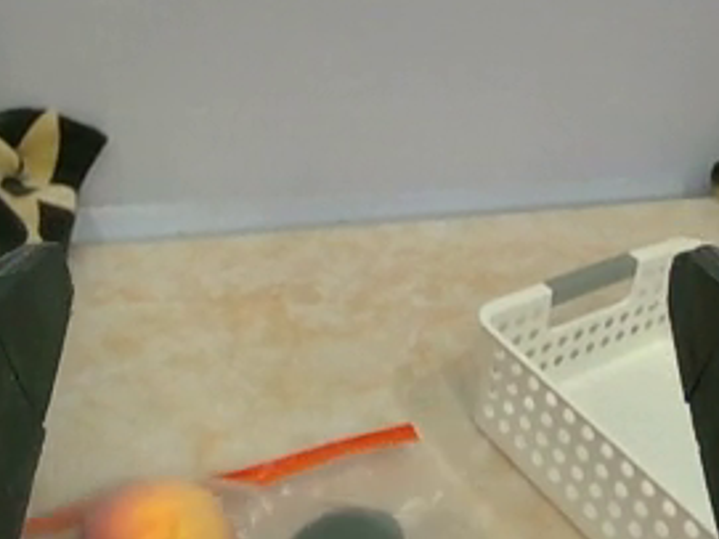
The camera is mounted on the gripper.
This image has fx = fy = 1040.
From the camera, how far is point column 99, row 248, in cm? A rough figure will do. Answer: Around 78 centimetres.
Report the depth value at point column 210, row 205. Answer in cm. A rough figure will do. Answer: 84 centimetres from the camera.
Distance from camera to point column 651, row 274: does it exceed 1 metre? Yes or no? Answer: no
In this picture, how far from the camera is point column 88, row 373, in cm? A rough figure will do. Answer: The camera is 68 centimetres from point column 88, row 373.
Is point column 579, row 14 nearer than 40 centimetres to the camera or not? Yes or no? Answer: no
